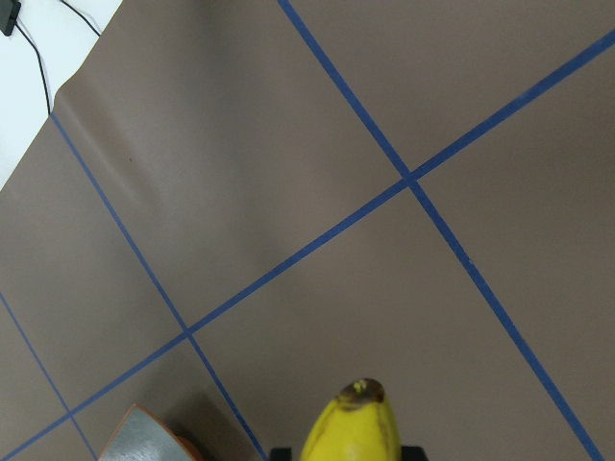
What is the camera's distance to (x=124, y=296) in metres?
0.701

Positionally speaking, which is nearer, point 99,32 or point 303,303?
point 303,303

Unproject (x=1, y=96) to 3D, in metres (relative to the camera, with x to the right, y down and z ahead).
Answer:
(-0.626, -0.271, 0.902)

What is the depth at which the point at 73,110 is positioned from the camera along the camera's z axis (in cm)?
65.9

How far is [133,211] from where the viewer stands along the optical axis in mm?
649

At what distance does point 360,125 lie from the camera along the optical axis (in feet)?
1.521

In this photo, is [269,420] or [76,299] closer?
[269,420]

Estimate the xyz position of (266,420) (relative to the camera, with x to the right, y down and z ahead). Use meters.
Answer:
(-0.057, 0.267, 0.618)

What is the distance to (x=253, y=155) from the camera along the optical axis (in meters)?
0.532

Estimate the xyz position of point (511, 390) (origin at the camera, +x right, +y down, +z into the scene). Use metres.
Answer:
(0.208, 0.165, 0.452)

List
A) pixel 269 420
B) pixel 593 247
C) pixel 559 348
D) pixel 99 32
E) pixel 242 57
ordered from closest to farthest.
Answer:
pixel 593 247, pixel 559 348, pixel 242 57, pixel 269 420, pixel 99 32

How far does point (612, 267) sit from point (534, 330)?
90mm

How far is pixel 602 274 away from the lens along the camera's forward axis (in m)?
0.392

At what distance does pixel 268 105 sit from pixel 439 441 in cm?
43.0

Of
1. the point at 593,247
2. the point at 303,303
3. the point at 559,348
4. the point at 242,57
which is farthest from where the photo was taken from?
the point at 303,303

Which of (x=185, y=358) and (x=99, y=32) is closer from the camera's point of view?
(x=185, y=358)

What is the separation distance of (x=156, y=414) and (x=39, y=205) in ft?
1.320

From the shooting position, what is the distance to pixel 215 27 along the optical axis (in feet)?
1.695

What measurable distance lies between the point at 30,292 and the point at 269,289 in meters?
0.534

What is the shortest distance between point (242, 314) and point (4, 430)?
0.803 meters

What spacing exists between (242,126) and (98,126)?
254mm

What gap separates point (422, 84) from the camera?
1.400ft

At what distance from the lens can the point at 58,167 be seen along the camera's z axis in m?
0.705
